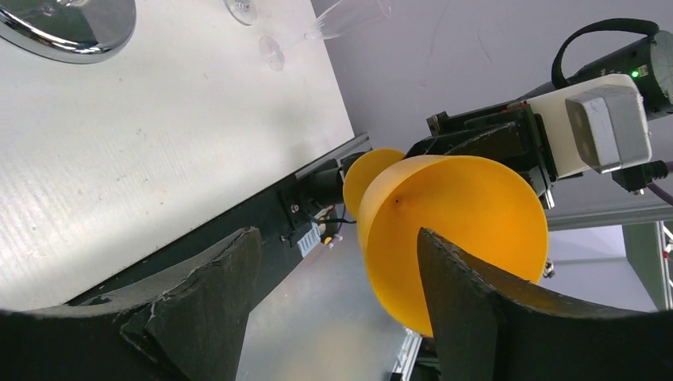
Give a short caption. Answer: A robot gripper's view of a table with glassware and equipment beside it.
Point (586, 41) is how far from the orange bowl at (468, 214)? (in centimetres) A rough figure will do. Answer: Approximately 61 cm.
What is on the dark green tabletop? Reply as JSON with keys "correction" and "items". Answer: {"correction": "The tabletop is pale, not dark green.", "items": ["clear glassware", "shiny round metal object"]}
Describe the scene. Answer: Two dark gripper fingers reach in from the bottom, near a pale tabletop with clear glassware and a shiny round metal object on it. Beyond the table edge is a rounded orange-yellow vessel, with black and white robotic equipment next to it.
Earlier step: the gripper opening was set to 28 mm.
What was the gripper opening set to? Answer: 28 mm
